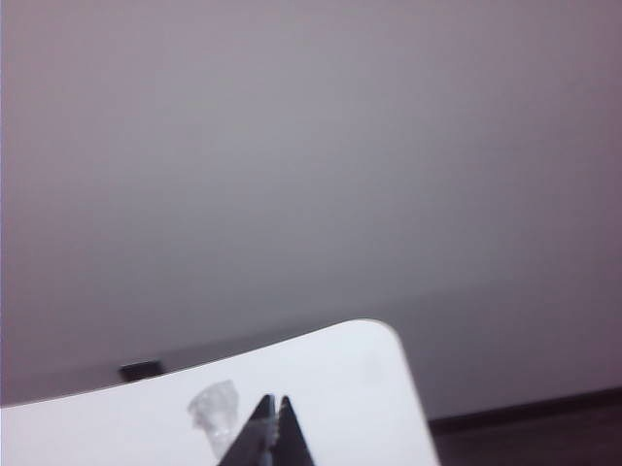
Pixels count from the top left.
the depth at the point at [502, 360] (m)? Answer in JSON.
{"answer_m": 0.951}

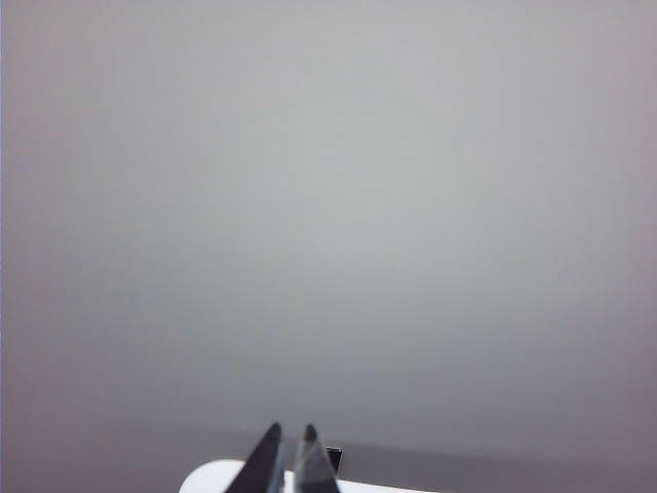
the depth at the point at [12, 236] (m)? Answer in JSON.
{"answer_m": 0.761}

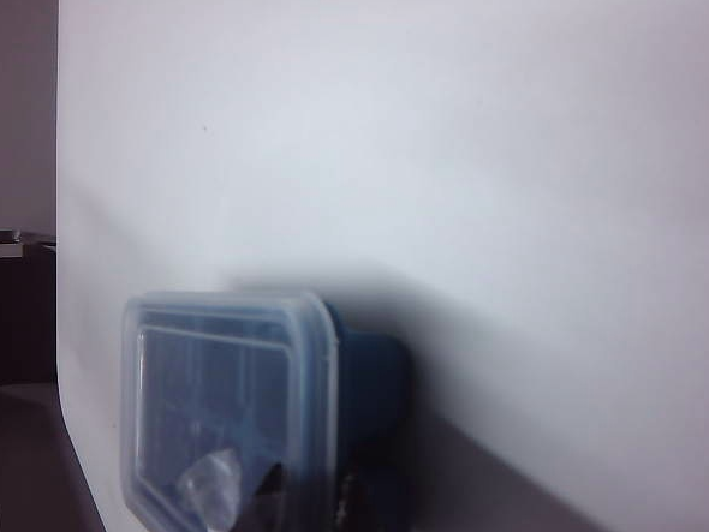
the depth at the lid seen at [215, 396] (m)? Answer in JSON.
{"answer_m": 0.143}

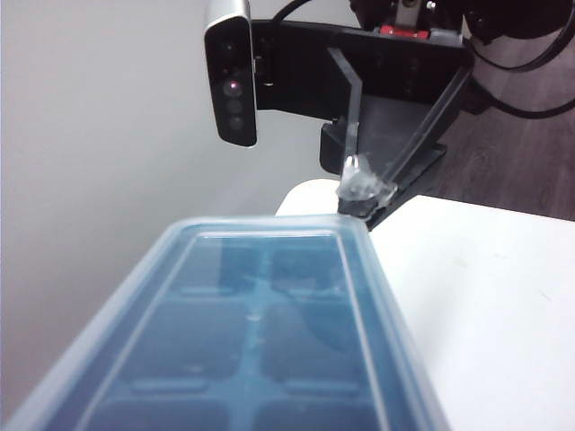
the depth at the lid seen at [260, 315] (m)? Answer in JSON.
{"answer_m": 0.135}

